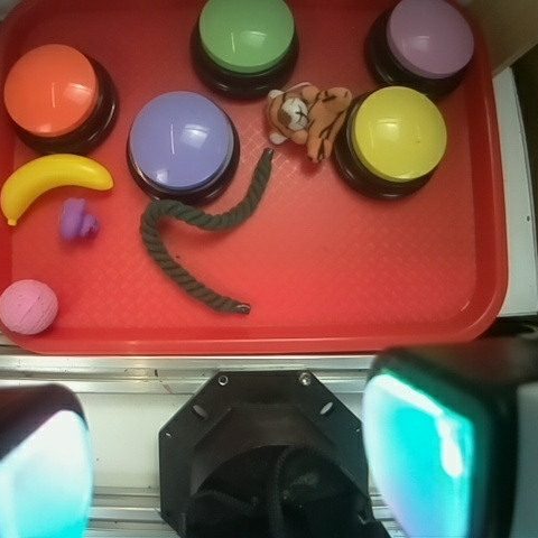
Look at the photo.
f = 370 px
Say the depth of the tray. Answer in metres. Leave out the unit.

0.294

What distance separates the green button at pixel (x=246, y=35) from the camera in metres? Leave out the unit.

0.267

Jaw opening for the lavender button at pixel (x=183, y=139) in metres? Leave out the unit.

0.076

